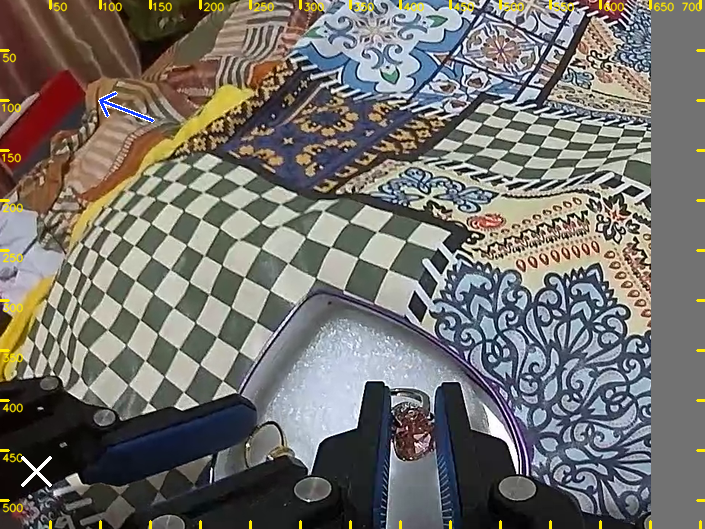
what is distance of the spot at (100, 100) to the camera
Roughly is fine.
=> 85 cm
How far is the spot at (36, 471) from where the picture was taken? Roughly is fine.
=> 11 cm
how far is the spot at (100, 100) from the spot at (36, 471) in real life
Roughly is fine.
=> 92 cm
